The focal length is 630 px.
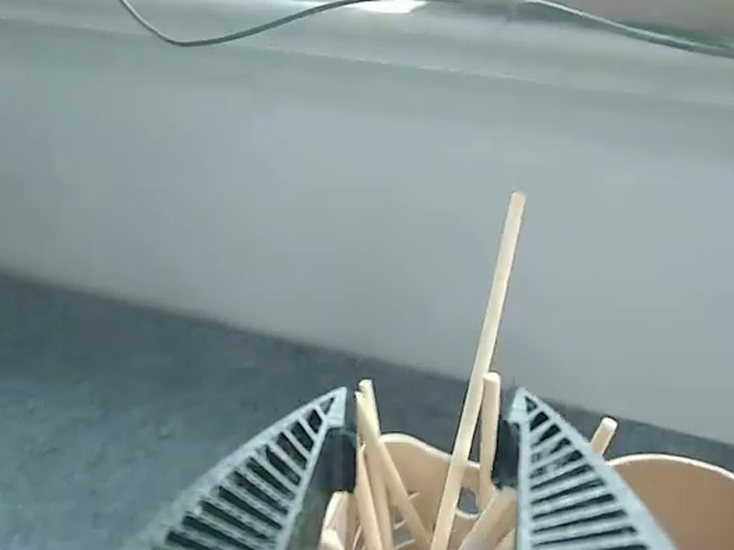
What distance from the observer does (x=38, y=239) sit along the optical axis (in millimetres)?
567

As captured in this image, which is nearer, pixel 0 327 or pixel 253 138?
pixel 253 138

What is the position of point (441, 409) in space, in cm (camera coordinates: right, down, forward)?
(5.5, 9.9, 45.6)

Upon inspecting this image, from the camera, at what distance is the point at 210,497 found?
94 millimetres

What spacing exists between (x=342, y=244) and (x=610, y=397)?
21.8 cm

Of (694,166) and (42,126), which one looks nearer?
(694,166)

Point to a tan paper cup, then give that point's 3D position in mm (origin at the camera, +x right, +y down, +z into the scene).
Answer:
(716,524), at (107, 77, 188)

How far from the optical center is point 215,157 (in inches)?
17.44

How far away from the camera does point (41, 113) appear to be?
480mm

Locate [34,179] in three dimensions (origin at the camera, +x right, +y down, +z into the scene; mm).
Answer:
(-268, -77, 524)

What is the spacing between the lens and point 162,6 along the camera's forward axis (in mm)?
352

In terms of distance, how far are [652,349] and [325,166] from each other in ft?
0.803

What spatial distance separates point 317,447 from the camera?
0.111m

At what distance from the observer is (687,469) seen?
19.0cm

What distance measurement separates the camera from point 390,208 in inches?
16.36

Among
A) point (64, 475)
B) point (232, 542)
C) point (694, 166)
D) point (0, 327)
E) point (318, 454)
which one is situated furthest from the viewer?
point (0, 327)

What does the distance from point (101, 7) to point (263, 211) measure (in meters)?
0.157

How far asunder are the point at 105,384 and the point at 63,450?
6.3cm
